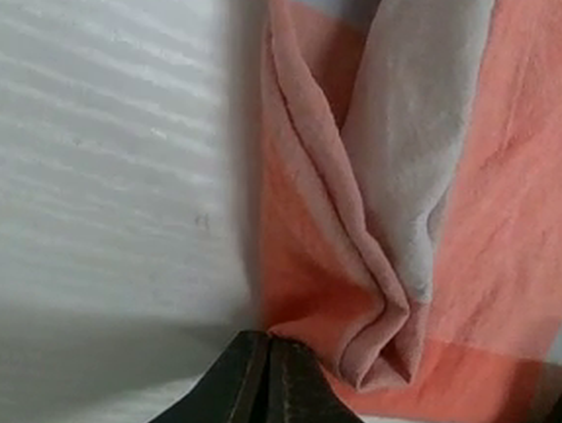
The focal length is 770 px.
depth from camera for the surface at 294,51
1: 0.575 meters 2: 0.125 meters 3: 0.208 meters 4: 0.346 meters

2

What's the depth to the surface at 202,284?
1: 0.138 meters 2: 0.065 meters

1

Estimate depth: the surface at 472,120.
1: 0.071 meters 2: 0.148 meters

2

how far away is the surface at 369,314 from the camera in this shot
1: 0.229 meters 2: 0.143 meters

2

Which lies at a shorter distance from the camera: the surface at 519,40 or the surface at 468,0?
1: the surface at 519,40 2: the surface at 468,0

2

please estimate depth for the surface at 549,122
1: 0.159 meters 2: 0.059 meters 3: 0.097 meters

1

